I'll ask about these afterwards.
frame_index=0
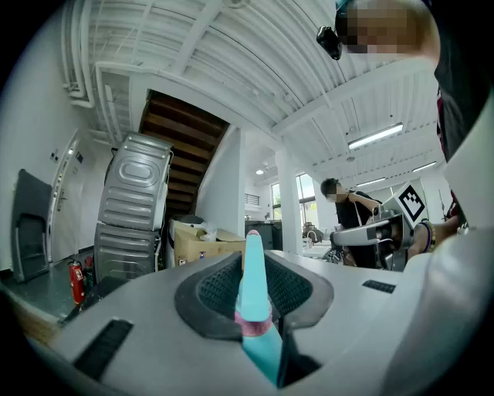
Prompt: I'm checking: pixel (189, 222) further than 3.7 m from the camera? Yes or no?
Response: no

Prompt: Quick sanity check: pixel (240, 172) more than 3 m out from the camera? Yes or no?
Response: no

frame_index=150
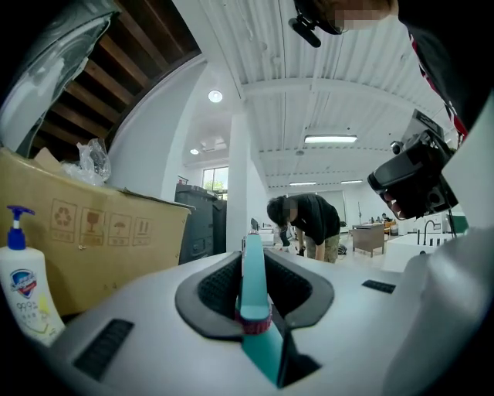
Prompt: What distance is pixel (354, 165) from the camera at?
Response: About 3.38 m from the camera.

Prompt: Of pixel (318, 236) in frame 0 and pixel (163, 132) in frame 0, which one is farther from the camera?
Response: Pixel (318, 236) in frame 0 is further away.

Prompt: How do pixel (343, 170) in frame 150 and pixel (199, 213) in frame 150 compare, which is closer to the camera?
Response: Should be pixel (199, 213) in frame 150.

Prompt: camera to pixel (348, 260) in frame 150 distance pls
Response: Looks like 1.72 m.

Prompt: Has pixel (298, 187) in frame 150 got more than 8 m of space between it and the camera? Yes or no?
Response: no

